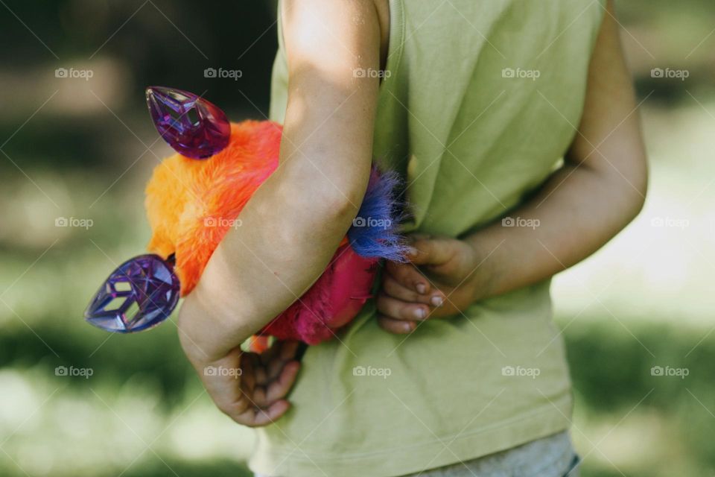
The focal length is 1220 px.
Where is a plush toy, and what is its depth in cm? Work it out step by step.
Position in the image: (217, 209)
Endpoints: (145, 203), (402, 258)
Apparent size = √((402 − 145)² + (258 − 203)²) = 263 px
Actual size ≈ 18.0 cm
Distance from the camera = focal length × actual size ÷ apparent size = 1220 × 18.0 ÷ 263 = 83.5 cm
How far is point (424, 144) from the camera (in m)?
0.820
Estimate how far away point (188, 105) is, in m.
0.832
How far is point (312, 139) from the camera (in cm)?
73.9
